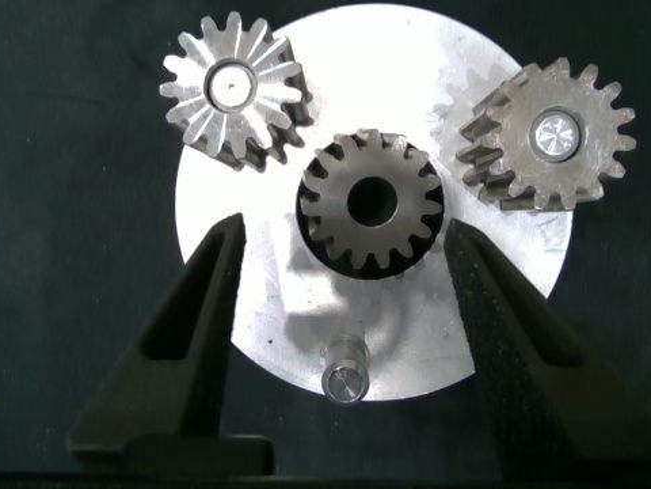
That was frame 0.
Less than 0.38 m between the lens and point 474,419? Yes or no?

yes

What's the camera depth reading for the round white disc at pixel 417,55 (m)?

0.149 m

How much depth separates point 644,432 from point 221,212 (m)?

0.083 m

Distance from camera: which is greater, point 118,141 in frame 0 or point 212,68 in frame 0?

point 118,141 in frame 0

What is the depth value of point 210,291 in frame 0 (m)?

0.091 m

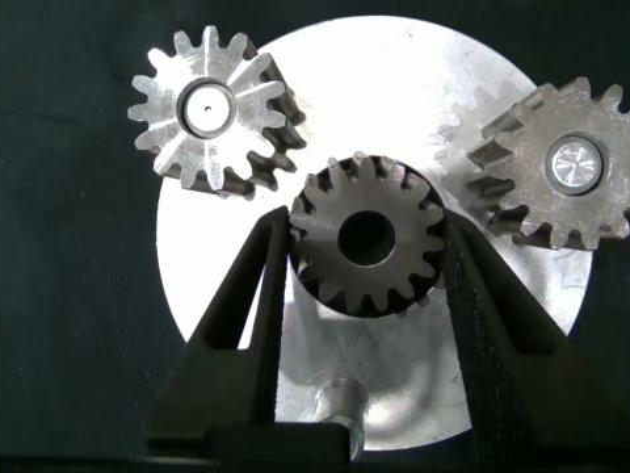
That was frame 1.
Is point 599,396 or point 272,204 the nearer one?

point 599,396

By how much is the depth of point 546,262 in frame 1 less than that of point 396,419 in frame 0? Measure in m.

0.036 m

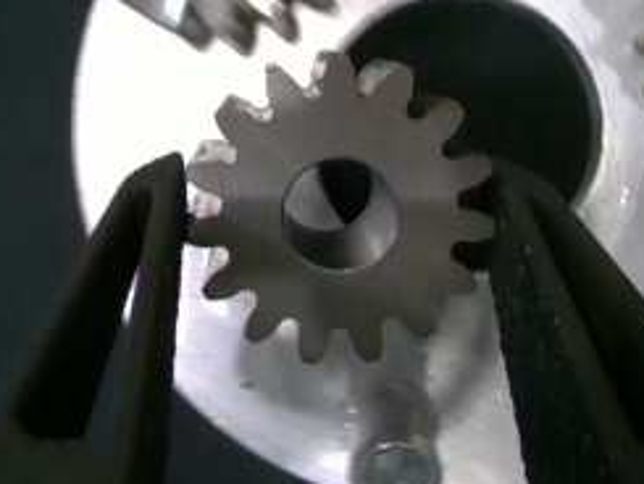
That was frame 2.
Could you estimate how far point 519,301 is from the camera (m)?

0.107 m

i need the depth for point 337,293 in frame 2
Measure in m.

0.115 m

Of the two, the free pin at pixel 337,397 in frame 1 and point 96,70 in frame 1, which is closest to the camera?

the free pin at pixel 337,397 in frame 1

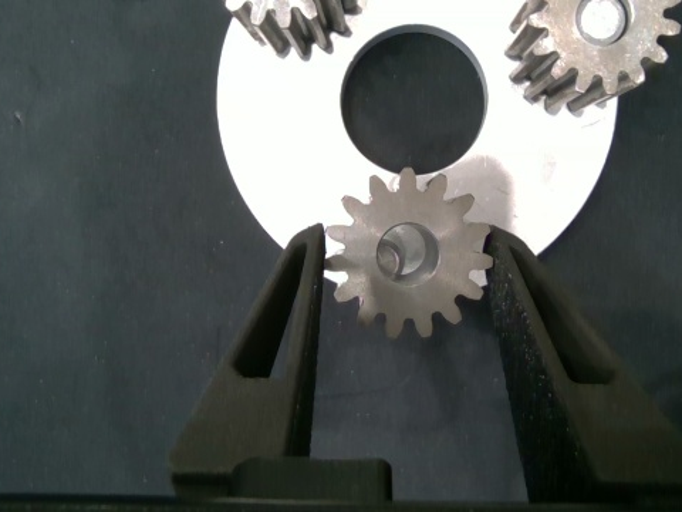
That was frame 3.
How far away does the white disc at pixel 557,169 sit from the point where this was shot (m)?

0.156 m

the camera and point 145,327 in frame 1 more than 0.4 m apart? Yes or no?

no

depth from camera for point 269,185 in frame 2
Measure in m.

0.113 m

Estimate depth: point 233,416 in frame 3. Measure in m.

0.071 m

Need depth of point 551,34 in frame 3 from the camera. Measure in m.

0.128 m

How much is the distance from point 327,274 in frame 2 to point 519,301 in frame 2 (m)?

0.025 m

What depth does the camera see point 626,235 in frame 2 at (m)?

0.153 m

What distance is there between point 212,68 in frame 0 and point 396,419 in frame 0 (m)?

0.135 m

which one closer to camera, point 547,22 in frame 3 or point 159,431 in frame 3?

point 547,22 in frame 3

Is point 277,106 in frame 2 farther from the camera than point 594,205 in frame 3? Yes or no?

no

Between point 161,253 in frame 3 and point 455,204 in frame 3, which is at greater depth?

point 161,253 in frame 3

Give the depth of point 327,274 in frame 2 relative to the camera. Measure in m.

0.115 m

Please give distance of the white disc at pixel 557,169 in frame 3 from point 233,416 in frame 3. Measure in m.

0.136 m

